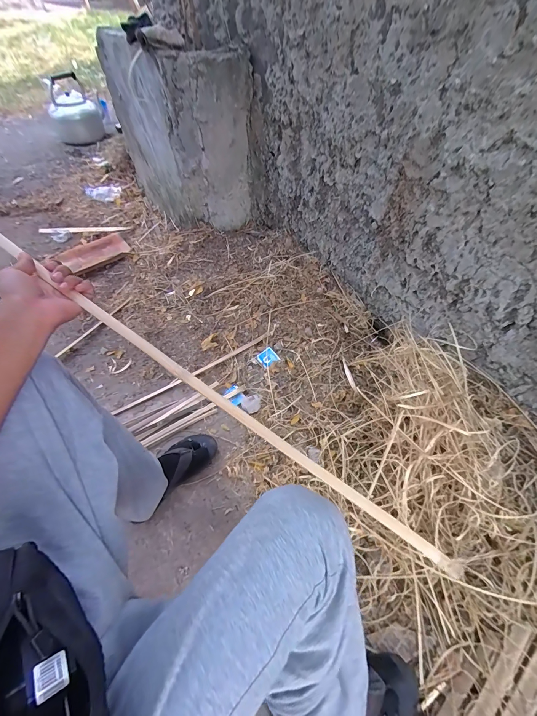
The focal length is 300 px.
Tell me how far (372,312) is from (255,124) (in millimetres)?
793

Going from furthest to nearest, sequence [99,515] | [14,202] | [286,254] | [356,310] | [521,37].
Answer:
1. [14,202]
2. [286,254]
3. [356,310]
4. [521,37]
5. [99,515]

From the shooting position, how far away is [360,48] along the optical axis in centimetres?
71.0

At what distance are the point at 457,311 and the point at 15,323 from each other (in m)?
0.976

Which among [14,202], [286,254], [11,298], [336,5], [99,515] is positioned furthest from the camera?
[14,202]

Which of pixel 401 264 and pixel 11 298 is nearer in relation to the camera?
pixel 11 298

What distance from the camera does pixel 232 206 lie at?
1.256 m

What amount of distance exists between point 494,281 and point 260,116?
0.928 meters

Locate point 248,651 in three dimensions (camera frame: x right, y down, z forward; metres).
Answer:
(-0.019, 0.279, 0.286)

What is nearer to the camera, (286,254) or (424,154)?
(424,154)

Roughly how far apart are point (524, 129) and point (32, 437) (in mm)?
971

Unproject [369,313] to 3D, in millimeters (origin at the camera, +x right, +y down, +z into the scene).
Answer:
(365, -161, 1081)

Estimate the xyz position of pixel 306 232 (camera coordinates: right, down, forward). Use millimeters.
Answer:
(147, -483, 1153)

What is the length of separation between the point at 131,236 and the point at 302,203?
0.831m

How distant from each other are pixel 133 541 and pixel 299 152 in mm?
1220

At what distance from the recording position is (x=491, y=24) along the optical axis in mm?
541

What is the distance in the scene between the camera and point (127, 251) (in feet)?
4.356

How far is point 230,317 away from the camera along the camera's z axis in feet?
3.555

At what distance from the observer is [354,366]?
0.944 m

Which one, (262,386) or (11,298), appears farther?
(262,386)

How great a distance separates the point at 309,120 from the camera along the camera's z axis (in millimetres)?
905

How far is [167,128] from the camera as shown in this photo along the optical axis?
107.0 centimetres

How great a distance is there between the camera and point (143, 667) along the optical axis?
31.3cm
